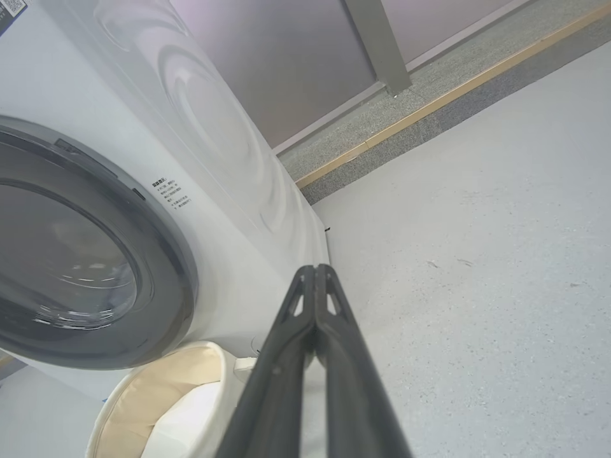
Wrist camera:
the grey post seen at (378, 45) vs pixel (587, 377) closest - pixel (587, 377)
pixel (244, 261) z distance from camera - 50.3 centimetres
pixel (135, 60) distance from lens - 42.9 centimetres
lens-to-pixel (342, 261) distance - 83.7 centimetres
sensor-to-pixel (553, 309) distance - 47.4 centimetres
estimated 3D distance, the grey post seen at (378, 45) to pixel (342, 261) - 80.0 centimetres
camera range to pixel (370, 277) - 74.3 centimetres
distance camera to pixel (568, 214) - 57.9 centimetres
